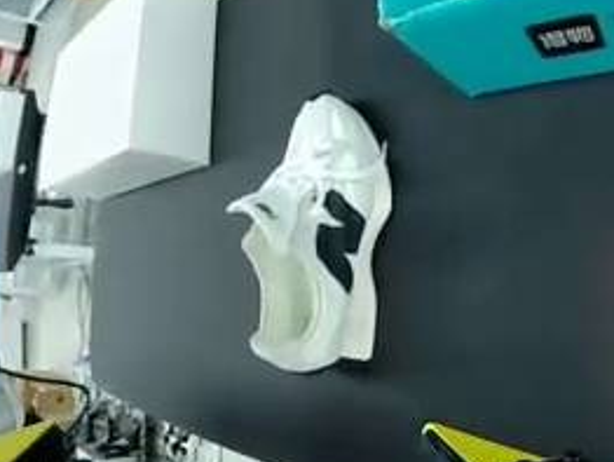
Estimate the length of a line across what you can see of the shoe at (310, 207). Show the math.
Physical span ≈ 25.8 cm
Endpoints: (295, 118), (337, 358)
Apparent span = √((337 − 295)² + (358 − 118)²) = 244 px
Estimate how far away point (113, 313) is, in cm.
93.0
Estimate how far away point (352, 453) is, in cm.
50.1
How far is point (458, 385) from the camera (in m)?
0.419
